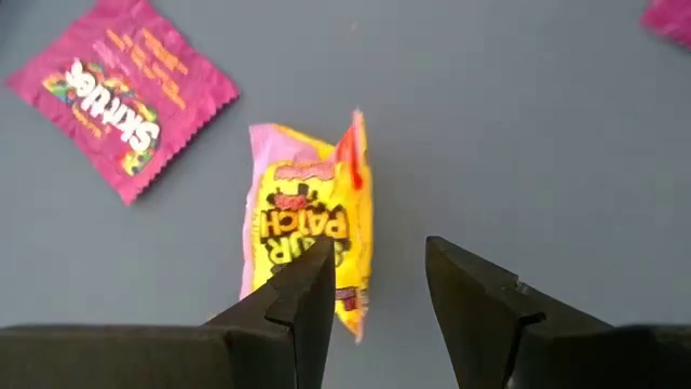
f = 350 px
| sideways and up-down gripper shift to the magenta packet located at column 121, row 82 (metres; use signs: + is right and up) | (-0.116, 0.051) |
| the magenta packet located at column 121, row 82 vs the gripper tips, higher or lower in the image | higher |
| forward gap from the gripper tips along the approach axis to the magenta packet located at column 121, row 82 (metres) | 0.073 |
